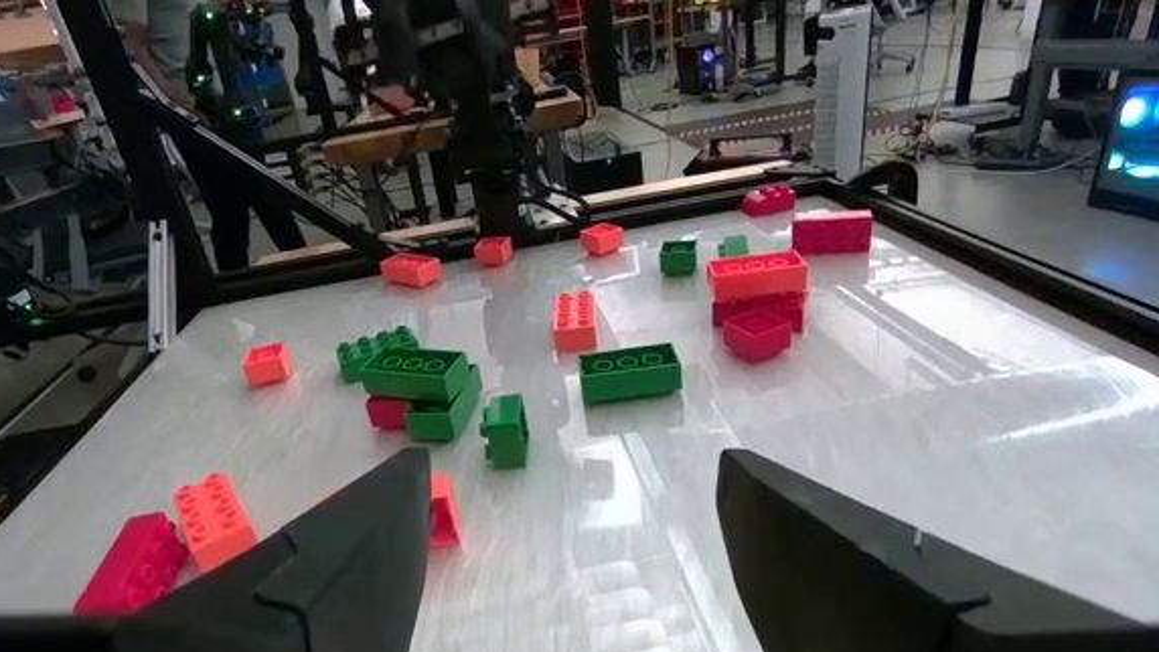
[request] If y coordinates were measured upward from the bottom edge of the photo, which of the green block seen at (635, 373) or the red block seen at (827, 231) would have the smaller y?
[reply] The green block.
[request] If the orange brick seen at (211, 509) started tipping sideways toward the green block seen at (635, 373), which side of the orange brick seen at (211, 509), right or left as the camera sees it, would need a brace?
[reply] Right.
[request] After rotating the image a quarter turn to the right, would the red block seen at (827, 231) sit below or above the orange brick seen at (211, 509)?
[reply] Below.
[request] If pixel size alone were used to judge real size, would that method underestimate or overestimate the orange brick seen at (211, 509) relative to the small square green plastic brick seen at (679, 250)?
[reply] Overestimate.
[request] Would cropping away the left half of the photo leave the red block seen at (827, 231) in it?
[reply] Yes.
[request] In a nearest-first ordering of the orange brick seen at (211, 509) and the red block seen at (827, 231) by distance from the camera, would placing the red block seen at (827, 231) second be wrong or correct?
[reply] Correct.
